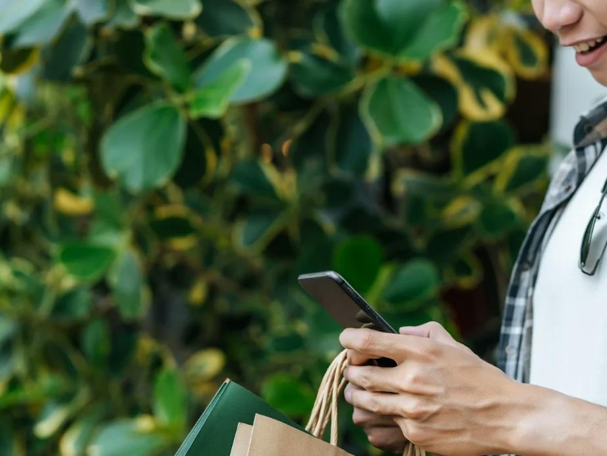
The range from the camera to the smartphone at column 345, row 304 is 99.3 centimetres.
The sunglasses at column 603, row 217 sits 111.0 centimetres from the camera.
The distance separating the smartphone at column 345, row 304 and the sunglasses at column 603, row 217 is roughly 24.7 centimetres.
